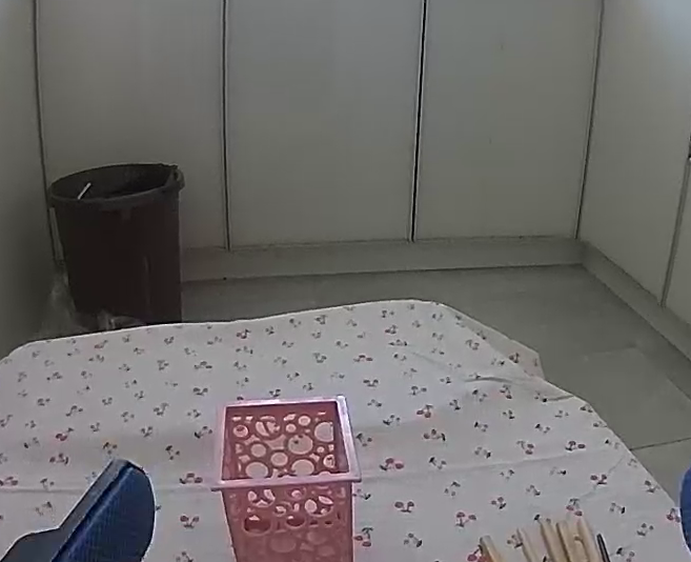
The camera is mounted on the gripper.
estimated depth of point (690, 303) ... 41 inches
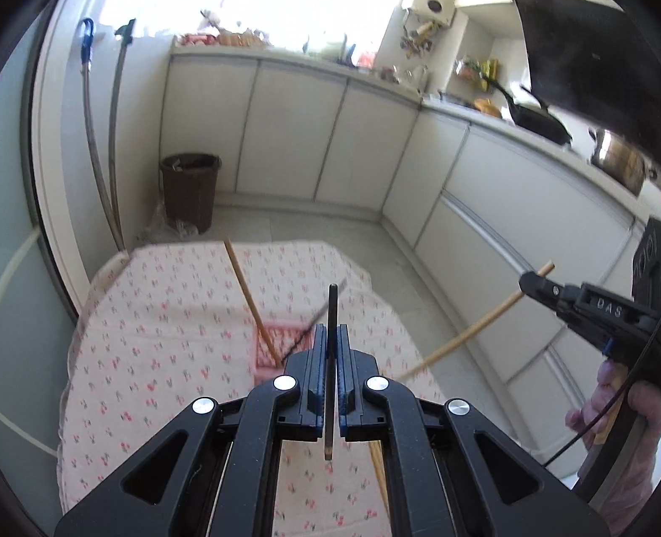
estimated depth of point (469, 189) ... 33 inches
